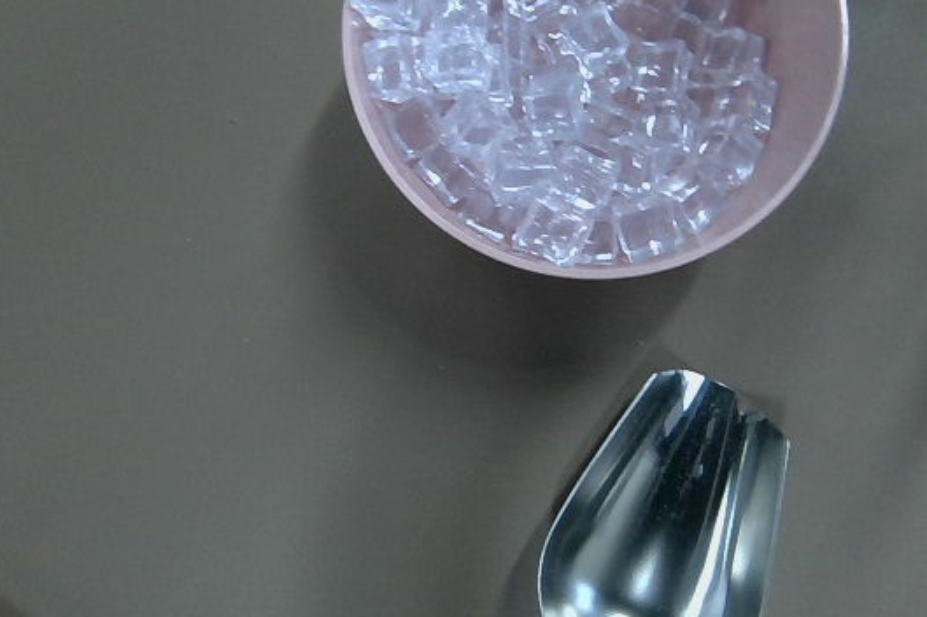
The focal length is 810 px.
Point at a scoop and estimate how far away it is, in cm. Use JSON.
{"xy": [668, 542], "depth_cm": 36.4}
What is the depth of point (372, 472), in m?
0.40
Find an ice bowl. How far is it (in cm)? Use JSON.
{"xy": [598, 53], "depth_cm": 36.6}
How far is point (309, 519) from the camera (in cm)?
39.6
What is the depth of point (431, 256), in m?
0.41
